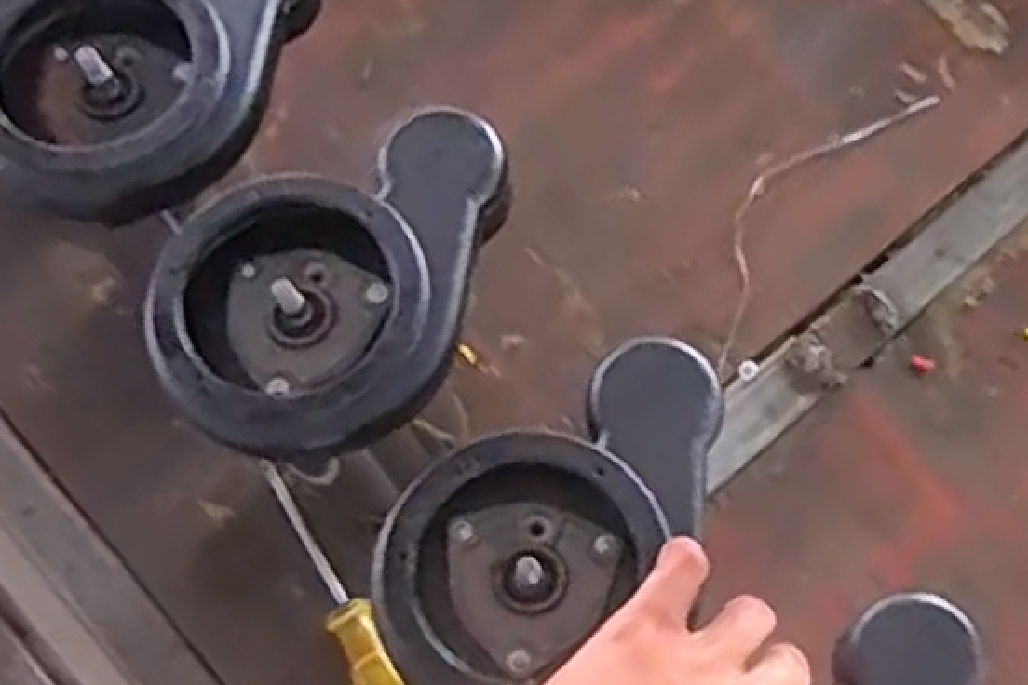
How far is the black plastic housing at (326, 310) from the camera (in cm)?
50.0
